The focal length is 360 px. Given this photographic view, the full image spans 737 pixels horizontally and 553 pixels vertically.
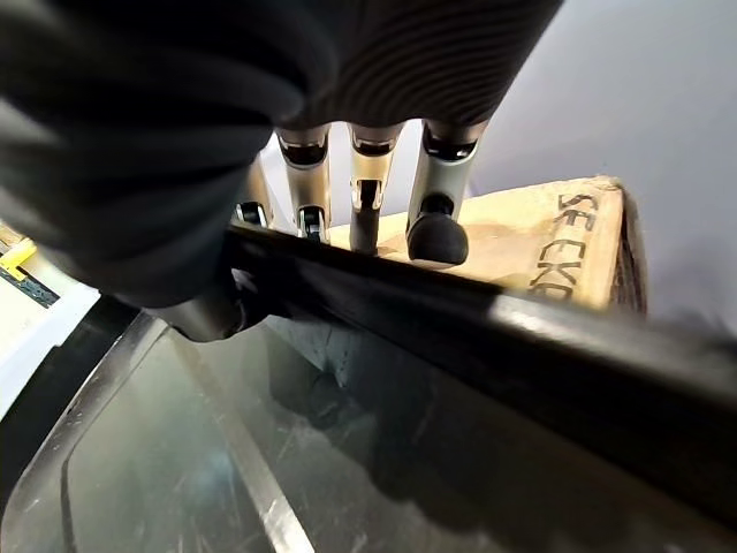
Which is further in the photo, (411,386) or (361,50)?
(411,386)

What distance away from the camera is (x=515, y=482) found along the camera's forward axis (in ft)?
0.240

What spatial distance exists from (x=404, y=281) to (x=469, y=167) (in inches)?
2.84

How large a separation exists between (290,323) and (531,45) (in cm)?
9.2

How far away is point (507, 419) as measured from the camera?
81mm

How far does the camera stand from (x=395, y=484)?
0.086 metres

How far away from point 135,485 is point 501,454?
0.467ft

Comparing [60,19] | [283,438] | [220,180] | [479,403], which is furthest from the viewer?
[283,438]

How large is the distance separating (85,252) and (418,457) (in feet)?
0.263

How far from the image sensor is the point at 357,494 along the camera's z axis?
90 millimetres

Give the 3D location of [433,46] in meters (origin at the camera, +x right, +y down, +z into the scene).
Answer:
(0.014, -0.043, 0.064)

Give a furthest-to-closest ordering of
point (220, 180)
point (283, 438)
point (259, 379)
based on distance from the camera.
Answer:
point (259, 379)
point (283, 438)
point (220, 180)

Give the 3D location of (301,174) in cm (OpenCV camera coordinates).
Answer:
(-1.9, -4.5, 13.7)

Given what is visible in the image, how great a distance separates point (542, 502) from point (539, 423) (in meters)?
0.014

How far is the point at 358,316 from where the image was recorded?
0.085 m

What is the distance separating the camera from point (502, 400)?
0.073m

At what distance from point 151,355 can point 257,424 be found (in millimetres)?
129

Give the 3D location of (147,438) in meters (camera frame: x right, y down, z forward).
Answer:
(-0.090, 0.064, 0.162)

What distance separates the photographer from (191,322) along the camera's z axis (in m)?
0.096

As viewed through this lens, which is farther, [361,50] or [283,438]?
[283,438]

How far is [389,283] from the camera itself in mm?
73

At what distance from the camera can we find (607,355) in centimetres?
5.1

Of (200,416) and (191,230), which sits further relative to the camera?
(200,416)
